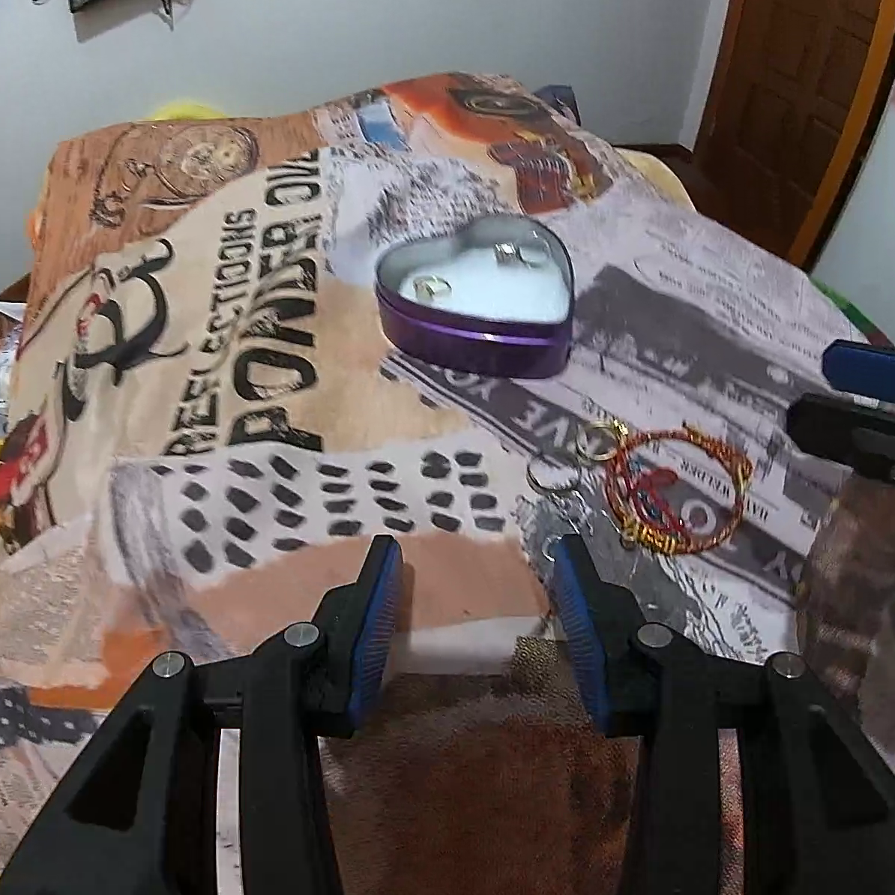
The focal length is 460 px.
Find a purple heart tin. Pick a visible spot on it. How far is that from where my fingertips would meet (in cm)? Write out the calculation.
Where the fingertips would meet: pixel (479, 552), depth ~ 13.1 cm
Purple heart tin: pixel (468, 342), depth ~ 20.1 cm
Forward = object depth - fingertip depth = 20.1 - 13.1 = 7.0 cm
Right of the fingertips ~ -0.5 cm
Down from the fingertips ~ -7.4 cm
Distance = sqrt(forward**2 + right**2 + down**2) = sqrt(7.0**2 + (-0.5)**2 + (-7.4)**2) = 10.2 cm
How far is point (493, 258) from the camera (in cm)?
23.3
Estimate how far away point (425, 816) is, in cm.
8.5
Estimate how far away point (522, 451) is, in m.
0.19
